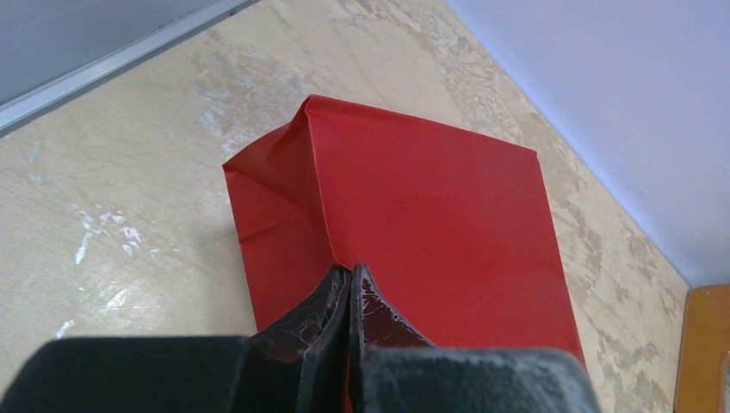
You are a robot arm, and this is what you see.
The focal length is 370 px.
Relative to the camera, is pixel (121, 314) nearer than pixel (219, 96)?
Yes

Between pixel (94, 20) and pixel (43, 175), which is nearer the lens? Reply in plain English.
Going with pixel (43, 175).

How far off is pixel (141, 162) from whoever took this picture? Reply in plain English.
Estimated at 23.8 cm.

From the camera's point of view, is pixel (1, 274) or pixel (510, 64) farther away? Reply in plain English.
Pixel (510, 64) is further.

